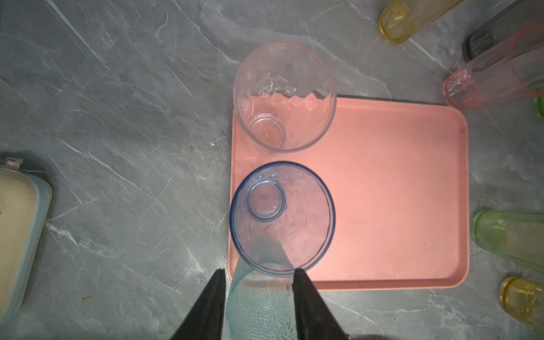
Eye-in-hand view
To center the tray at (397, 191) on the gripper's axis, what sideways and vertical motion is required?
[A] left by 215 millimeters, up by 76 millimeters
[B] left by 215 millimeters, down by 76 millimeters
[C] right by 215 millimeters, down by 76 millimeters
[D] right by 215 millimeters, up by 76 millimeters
[C]
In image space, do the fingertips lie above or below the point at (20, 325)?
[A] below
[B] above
[B]
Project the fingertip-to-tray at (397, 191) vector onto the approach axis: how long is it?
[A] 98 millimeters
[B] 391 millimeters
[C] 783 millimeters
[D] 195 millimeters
[D]
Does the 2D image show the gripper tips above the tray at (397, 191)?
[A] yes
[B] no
[B]
